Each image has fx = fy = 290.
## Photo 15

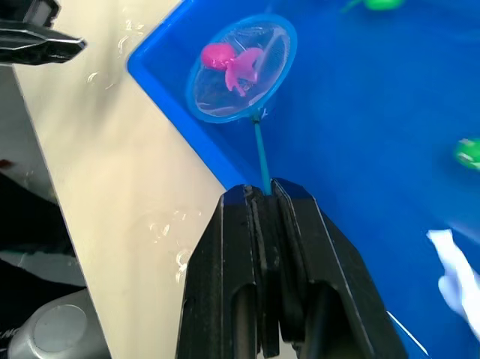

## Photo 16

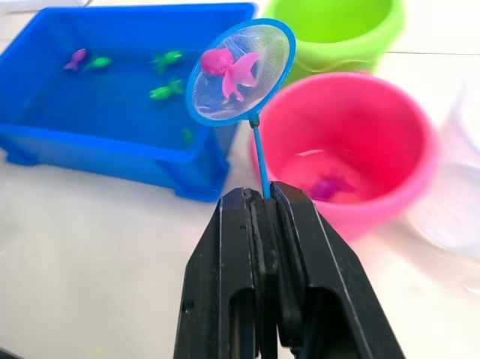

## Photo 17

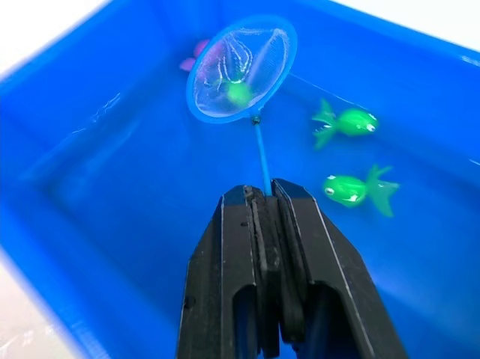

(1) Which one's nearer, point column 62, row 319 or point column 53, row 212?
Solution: Point column 62, row 319.
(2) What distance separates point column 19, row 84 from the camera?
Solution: Approx. 171 millimeters.
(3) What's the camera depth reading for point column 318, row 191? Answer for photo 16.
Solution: Approx. 249 millimeters.
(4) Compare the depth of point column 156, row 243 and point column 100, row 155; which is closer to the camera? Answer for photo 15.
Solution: Point column 156, row 243.
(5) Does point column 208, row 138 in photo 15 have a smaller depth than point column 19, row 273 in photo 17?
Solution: No.
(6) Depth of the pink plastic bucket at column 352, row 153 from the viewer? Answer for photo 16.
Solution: Approx. 255 millimeters.
